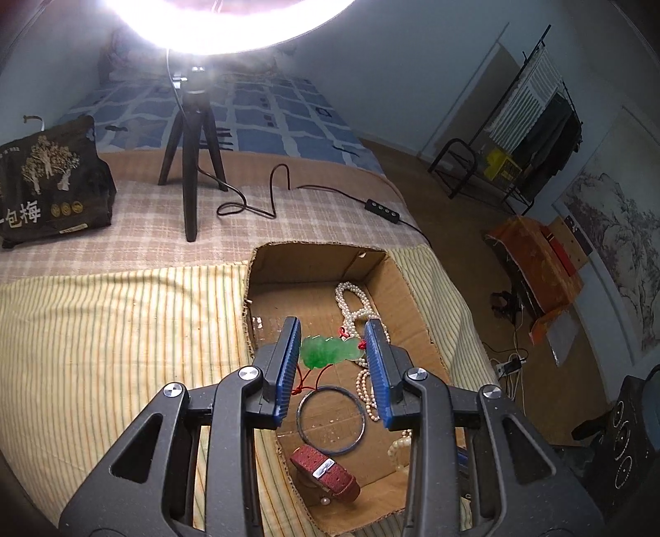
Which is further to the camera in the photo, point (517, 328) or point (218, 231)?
point (517, 328)

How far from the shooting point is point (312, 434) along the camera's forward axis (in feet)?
0.635

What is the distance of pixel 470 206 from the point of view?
1.773 meters

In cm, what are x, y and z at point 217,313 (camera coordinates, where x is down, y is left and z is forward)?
(5.3, 11.5, 23.6)

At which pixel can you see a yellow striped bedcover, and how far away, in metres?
[124,339], 0.175 metres

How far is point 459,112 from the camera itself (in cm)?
164.8

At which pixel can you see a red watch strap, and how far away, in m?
(325, 471), 0.131 m

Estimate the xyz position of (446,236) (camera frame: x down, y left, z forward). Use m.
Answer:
(-0.133, -0.634, 1.287)

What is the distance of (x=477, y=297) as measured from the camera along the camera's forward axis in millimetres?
1055

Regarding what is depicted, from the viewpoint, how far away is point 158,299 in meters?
0.214

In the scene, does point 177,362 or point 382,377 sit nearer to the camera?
point 382,377

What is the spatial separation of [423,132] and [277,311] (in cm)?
204.8

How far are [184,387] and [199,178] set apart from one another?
14.42 inches

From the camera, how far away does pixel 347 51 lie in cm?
113.6

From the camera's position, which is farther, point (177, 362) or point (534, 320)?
point (534, 320)

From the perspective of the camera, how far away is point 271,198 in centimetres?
37.4

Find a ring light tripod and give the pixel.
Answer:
(191, 145)

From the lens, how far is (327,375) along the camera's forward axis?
0.239 m

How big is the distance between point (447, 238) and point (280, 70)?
1.149 metres

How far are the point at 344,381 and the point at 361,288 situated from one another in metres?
0.124
